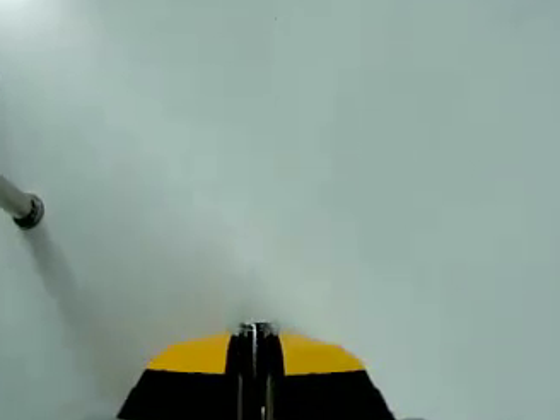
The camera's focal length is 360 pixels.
Looking through the camera, point 472,200 is about 15.2 cm away.
Between point 207,122 and point 142,294, the nearer to the camera turns out to be point 142,294.
The real-world distance between point 147,308 and point 207,122 is approximately 8.5 cm.
Of point 557,163 and point 147,308, the lower depth value goes to point 147,308.
Point 350,350 is at a depth of 12.7 cm.
Point 142,294 and point 557,163 are 22.4 cm apart.
